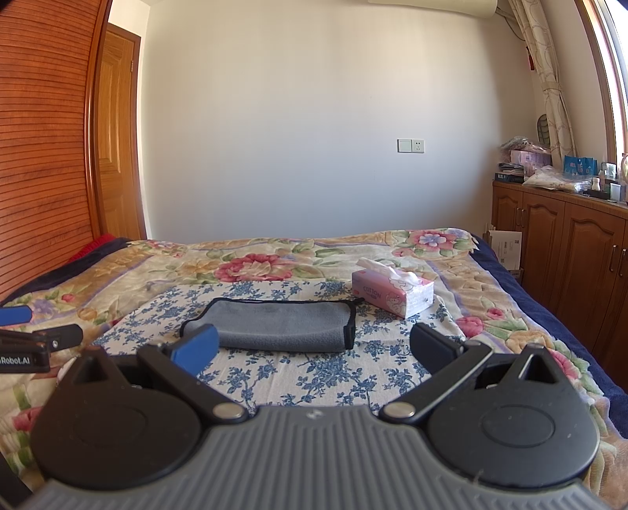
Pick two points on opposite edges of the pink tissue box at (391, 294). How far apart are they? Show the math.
Actual span: about 17.7 cm
Endpoints: (352, 288), (433, 301)
Apparent span = sqrt((433 - 352)^2 + (301 - 288)^2) = 82 px
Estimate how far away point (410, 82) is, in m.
1.580
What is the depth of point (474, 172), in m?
1.694
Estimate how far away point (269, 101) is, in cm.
171.3
